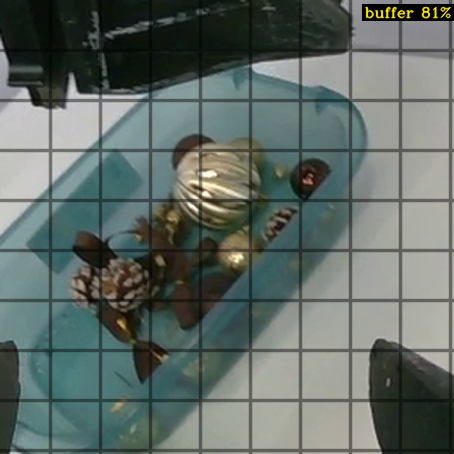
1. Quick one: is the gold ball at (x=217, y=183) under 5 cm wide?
no
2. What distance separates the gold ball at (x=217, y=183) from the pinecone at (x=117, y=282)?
around 11.8 cm
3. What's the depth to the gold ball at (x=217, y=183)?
around 56.0 cm
